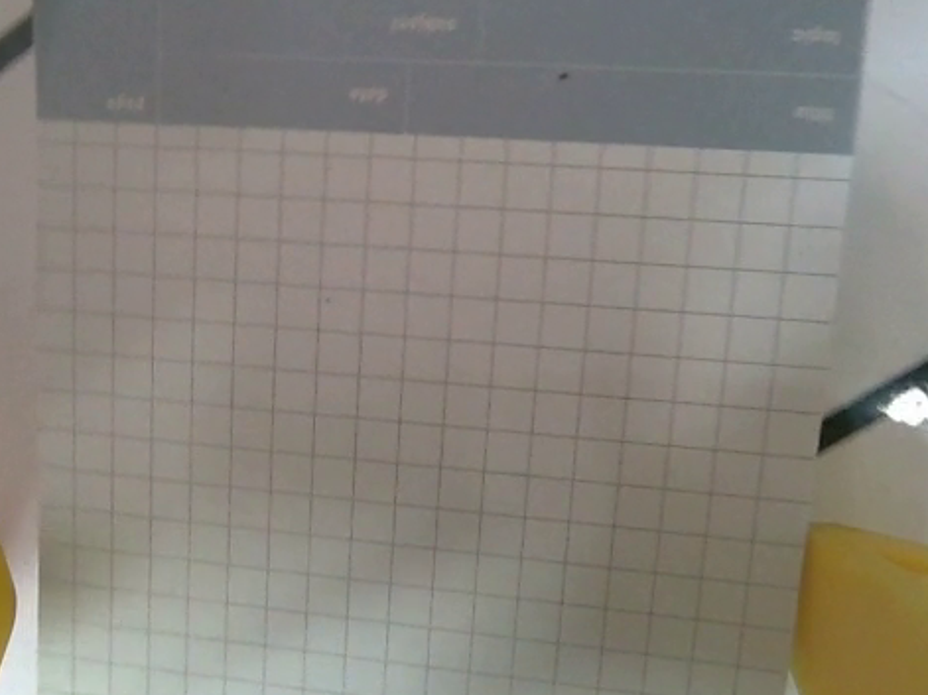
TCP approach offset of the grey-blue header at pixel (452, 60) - 2.5 cm
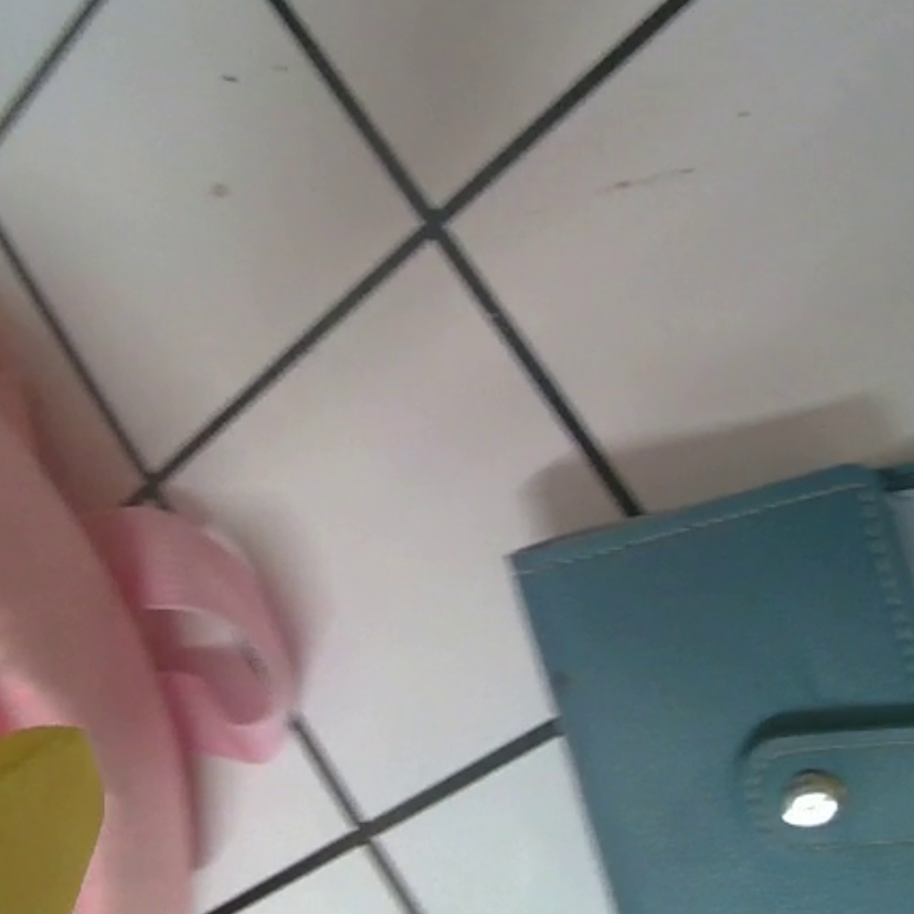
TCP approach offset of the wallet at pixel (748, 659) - 4.5 cm
